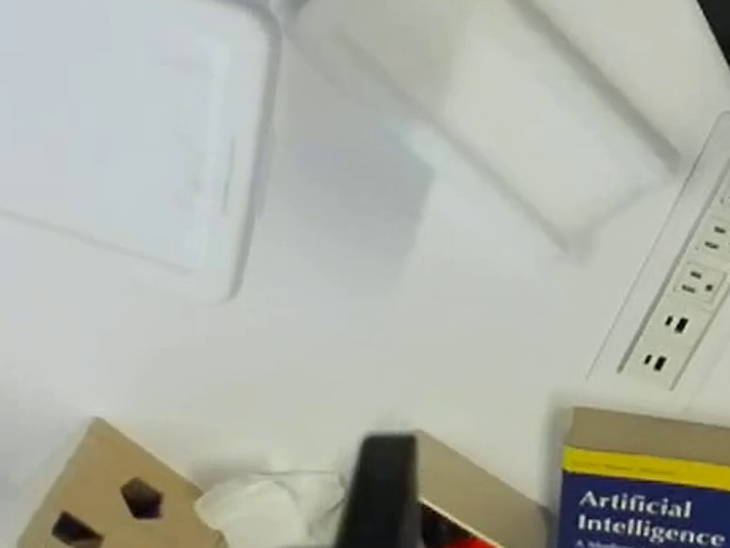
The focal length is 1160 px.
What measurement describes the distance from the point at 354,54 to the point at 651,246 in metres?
0.222

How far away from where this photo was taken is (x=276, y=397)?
906 mm

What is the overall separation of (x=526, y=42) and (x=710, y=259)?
187mm

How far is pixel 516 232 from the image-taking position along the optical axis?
2.489ft

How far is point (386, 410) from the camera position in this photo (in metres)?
0.884

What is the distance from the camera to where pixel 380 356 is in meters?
0.853

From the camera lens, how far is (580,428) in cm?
81.4

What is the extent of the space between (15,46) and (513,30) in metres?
0.269

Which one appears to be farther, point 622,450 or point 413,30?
point 622,450

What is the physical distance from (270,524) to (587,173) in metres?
0.416

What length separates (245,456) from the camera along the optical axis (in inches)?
37.57

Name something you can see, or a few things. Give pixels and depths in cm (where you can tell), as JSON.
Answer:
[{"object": "wooden cube", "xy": [111, 520], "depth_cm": 91.0}, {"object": "socket strip", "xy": [691, 267], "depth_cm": 74.0}, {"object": "clear plastic case", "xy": [484, 61]}, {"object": "small wooden box", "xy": [491, 488], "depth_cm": 88.7}]

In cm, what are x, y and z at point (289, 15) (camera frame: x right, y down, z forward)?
(-4.2, -15.2, 71.1)

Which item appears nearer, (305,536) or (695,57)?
(695,57)

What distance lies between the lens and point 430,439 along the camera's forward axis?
88.7 centimetres

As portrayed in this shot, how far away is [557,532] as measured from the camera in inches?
33.15

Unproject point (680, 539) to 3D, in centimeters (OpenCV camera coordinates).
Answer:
(22.6, 19.1, 80.8)

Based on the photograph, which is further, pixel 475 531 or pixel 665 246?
pixel 475 531
